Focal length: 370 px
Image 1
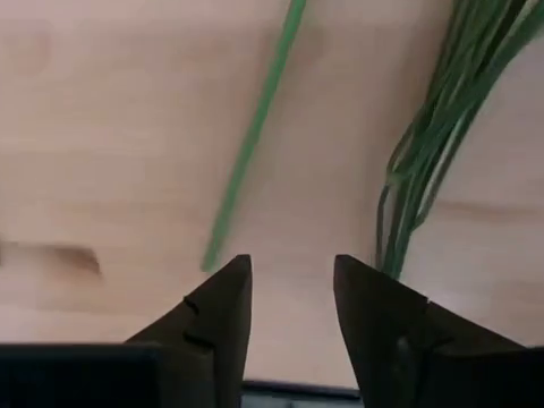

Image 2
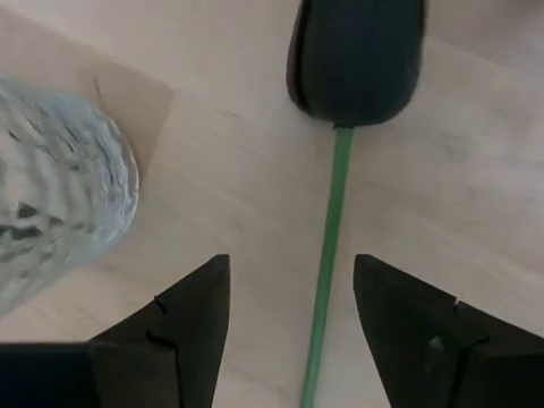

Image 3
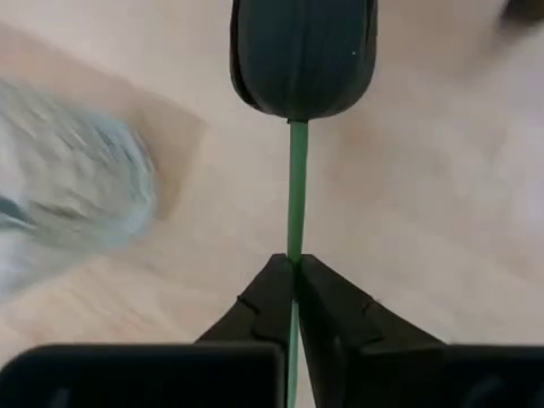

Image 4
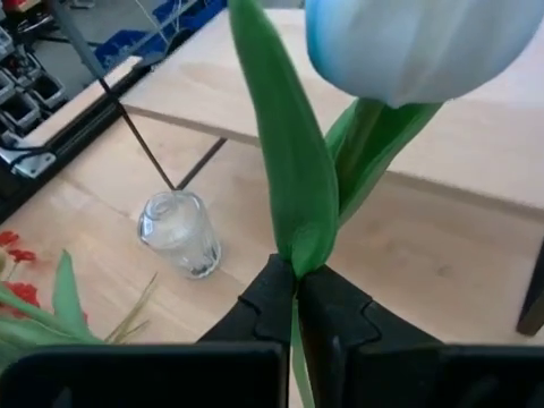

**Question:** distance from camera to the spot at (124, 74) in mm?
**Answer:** approx. 728 mm

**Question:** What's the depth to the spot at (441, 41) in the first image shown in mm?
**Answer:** approx. 112 mm

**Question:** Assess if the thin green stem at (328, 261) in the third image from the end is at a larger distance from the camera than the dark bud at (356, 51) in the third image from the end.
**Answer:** yes

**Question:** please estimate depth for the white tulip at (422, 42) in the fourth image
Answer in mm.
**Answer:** approx. 66 mm

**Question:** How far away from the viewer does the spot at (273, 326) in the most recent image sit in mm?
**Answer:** approx. 64 mm

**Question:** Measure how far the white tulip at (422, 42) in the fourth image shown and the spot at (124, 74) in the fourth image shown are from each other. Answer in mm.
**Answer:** approx. 774 mm

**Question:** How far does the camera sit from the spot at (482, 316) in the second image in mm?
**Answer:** approx. 69 mm

